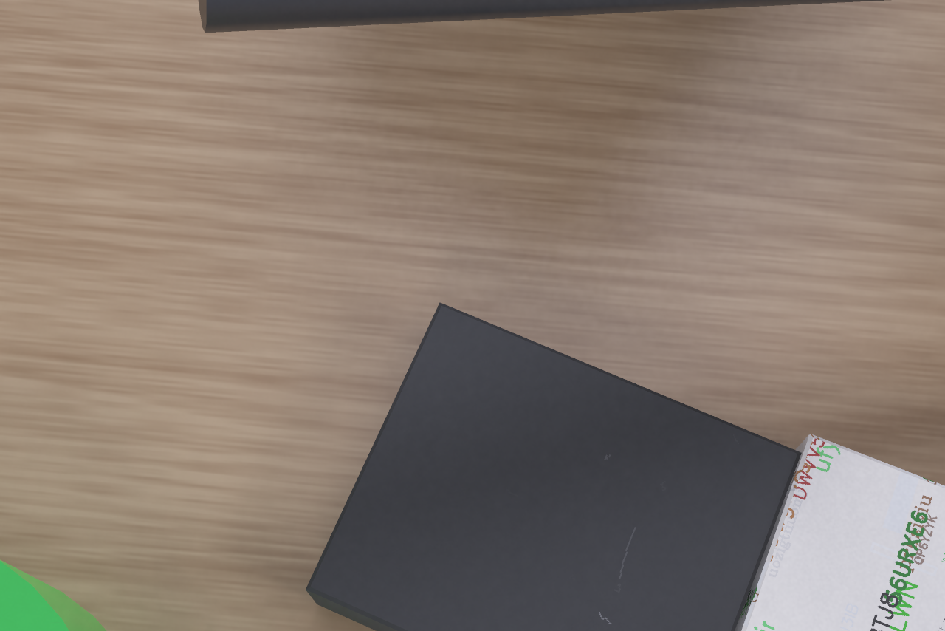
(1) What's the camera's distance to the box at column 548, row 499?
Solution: roughly 311 mm
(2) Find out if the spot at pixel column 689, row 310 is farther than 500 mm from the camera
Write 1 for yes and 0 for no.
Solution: 0
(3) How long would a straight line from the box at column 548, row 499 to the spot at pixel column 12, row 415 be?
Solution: roughly 125 mm
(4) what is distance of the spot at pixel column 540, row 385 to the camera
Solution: roughly 318 mm
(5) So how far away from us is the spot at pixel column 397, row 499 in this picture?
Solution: roughly 311 mm
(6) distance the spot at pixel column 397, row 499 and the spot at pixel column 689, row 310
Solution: roughly 86 mm
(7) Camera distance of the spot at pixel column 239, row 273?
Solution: roughly 353 mm
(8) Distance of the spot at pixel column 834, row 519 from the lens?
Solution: roughly 307 mm
